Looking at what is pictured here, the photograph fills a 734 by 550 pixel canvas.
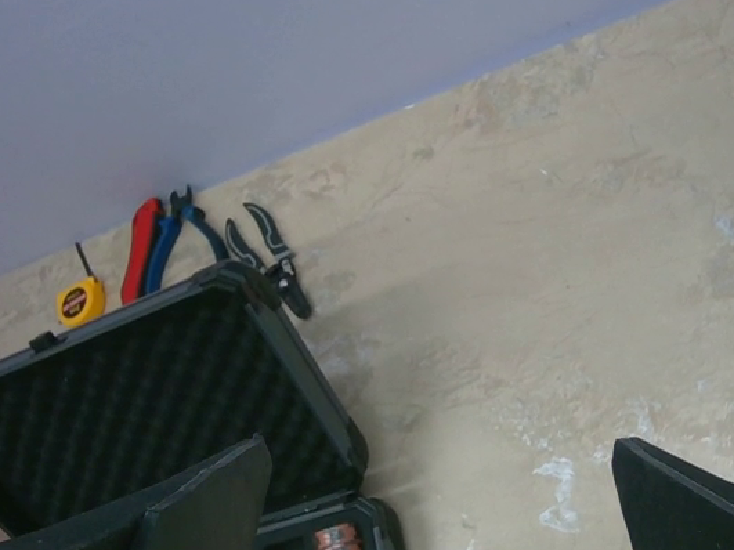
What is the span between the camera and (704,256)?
1.567ft

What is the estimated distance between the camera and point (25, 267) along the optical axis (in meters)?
0.890

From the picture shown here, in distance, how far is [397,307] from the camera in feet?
1.965

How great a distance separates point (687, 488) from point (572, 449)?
0.410 meters

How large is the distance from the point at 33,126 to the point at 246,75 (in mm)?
232

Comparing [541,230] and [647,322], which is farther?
[541,230]

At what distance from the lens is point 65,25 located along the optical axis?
0.576 metres

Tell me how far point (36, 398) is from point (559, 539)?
439 mm

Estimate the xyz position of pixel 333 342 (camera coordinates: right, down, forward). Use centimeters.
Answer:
(-3.2, 6.8, 61.7)

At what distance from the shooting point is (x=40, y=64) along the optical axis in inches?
24.01

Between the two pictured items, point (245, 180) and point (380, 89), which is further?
point (245, 180)

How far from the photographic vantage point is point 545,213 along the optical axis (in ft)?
1.838

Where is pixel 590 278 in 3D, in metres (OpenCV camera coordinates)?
(0.201, 0.003, 0.517)

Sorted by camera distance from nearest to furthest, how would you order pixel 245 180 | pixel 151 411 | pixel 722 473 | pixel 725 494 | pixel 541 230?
pixel 725 494, pixel 722 473, pixel 151 411, pixel 541 230, pixel 245 180

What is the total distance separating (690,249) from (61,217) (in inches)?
28.97

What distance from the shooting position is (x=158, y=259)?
76.3cm

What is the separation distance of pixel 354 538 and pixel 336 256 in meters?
0.292

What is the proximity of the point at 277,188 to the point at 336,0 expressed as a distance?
9.19 inches

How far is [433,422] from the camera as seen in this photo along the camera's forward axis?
1.765 ft

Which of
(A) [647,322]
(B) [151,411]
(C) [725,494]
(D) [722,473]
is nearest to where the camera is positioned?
(C) [725,494]

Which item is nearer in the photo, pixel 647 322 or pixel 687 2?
pixel 647 322

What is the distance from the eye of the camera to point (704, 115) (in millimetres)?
521

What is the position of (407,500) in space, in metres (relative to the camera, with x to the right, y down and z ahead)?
(0.036, 0.200, 0.523)
